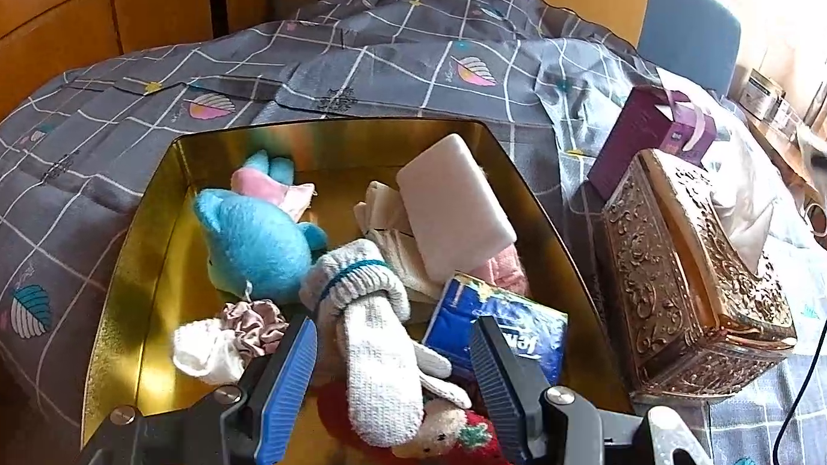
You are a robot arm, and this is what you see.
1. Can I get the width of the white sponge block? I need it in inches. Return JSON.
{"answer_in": 2.2}
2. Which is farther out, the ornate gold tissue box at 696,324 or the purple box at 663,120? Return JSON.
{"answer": "purple box"}
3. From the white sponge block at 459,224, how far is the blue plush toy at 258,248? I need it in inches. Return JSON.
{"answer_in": 4.6}
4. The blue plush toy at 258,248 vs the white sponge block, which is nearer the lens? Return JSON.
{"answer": "blue plush toy"}
